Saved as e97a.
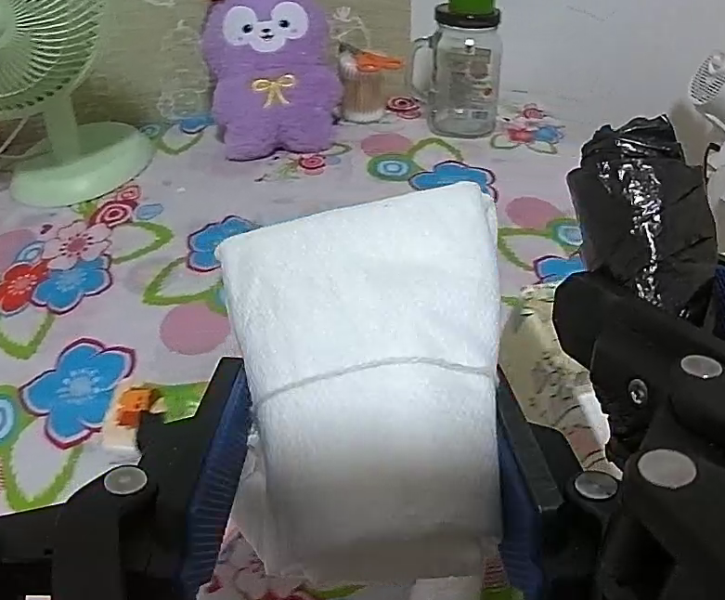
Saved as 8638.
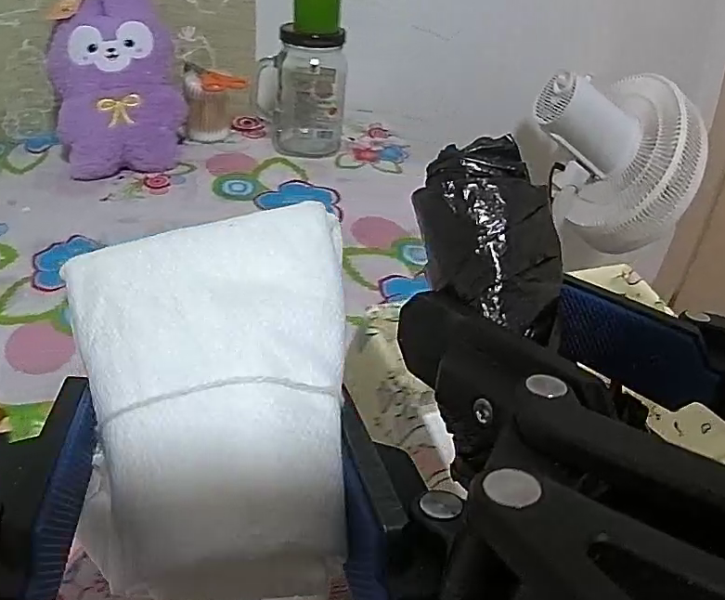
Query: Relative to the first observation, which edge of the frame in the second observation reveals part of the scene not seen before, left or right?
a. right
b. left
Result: a.
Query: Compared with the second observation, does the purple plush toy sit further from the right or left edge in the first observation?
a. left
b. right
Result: a.
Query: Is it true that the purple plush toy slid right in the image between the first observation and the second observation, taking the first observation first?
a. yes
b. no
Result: b.
